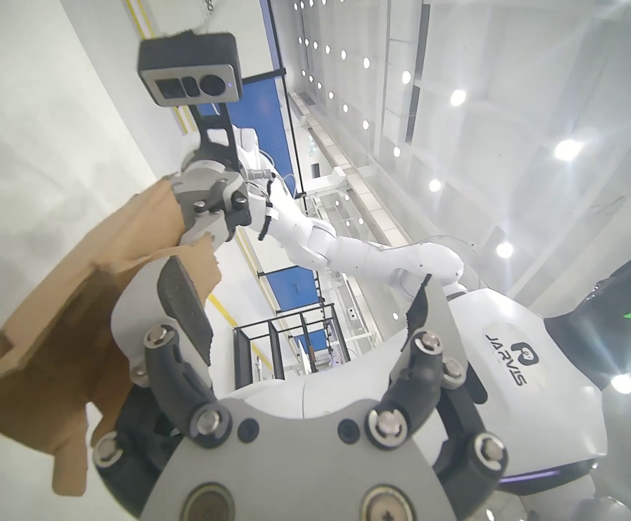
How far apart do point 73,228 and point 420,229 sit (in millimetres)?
5708

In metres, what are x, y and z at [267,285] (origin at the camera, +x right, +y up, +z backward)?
(-0.632, -0.397, -4.468)

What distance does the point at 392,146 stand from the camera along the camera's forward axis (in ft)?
18.340

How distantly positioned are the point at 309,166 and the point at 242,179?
269.42 inches

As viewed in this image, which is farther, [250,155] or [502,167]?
[502,167]

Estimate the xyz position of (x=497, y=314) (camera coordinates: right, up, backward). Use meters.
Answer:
(0.303, -0.076, -0.352)

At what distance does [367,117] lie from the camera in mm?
5836

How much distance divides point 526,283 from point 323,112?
6823 mm

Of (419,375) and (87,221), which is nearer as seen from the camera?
(419,375)

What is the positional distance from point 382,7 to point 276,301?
6.086 m

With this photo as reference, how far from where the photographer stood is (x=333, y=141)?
715.3cm

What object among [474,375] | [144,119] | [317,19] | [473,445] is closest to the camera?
[473,445]

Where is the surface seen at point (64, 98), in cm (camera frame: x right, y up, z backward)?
(-31.3, 21.9, -27.7)

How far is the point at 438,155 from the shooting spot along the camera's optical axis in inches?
173.30

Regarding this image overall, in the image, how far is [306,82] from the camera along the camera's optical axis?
698.5cm

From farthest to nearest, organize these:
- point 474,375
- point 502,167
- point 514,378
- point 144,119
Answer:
point 502,167 > point 144,119 > point 474,375 > point 514,378

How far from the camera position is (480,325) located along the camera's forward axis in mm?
339

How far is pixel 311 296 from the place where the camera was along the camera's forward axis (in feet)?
14.246

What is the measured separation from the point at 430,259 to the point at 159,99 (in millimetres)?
518

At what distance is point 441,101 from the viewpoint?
3965 mm

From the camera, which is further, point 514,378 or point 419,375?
point 514,378

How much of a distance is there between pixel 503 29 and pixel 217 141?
472.8 cm

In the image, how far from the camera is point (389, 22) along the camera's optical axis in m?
4.255
